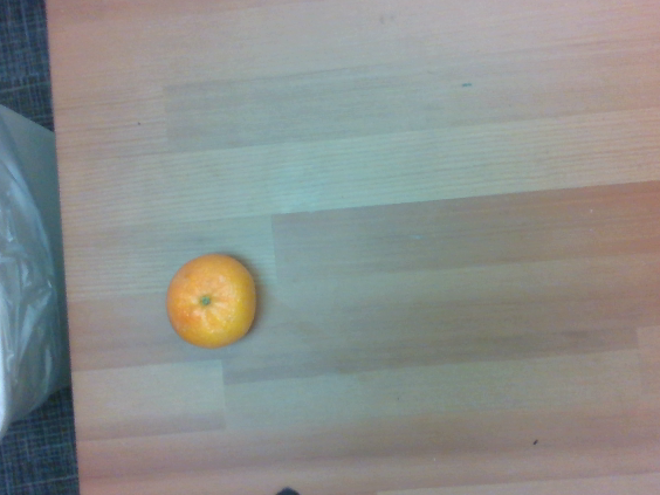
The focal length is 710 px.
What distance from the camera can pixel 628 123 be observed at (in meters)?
0.445

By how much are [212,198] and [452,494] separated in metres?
0.234

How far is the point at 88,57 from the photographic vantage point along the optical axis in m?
0.451

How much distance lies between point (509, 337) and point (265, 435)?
16.3 cm

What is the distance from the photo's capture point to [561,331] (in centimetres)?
44.0

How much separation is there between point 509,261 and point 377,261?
82 millimetres

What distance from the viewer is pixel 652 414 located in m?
0.437

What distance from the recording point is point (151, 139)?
44.9cm

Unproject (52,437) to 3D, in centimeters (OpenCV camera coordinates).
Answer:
(-43.8, 29.9, 113.6)

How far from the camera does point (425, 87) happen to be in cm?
44.7

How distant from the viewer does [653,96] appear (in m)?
0.446

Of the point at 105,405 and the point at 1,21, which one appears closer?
the point at 105,405

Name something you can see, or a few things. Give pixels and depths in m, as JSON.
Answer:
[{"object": "tangerine", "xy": [211, 301], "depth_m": 0.405}]

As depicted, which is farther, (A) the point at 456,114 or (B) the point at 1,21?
(B) the point at 1,21

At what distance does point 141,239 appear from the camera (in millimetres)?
447

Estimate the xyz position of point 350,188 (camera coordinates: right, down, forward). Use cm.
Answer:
(1.3, -3.7, 44.5)

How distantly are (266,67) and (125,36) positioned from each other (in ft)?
0.301
